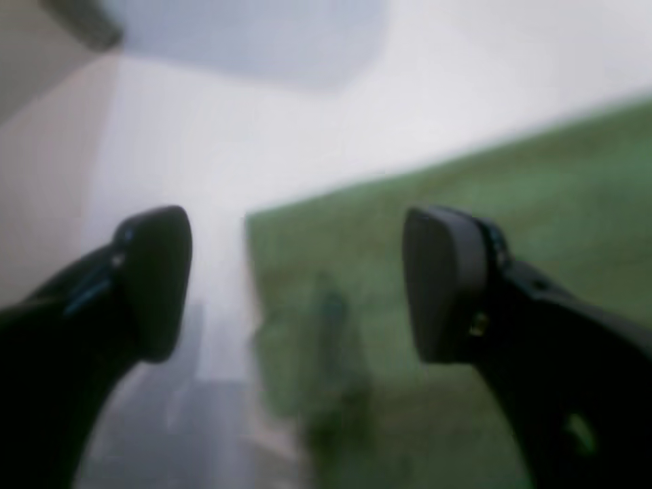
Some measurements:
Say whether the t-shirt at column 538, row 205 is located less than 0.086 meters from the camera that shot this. No.
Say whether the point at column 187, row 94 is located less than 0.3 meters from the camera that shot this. Yes.
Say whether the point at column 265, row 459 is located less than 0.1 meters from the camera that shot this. No.
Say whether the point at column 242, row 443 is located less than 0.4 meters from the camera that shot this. Yes.
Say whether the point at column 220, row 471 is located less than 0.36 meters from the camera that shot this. Yes.
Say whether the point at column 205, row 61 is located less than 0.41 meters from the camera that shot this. Yes.
